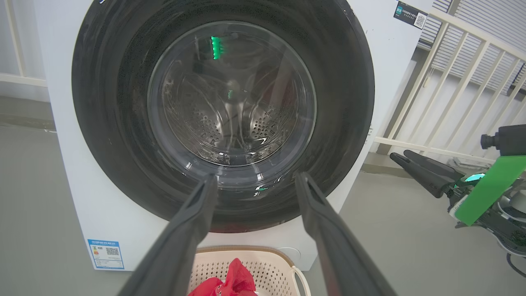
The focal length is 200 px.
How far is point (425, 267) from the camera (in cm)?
86.6
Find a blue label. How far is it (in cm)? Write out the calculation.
Position in the image: (104, 249)
Edge pixels: (91, 254), (120, 254)
Span in pixels = 120 - 91 = 29 px
Actual span ≈ 6.6 cm
Distance from the camera = focal length · actual span / span in pixels = 200 · 6.6 / 29 = 45.5 cm
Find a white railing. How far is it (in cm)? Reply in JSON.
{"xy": [450, 21], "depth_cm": 126.4}
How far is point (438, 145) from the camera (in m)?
1.746
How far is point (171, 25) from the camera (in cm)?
29.2
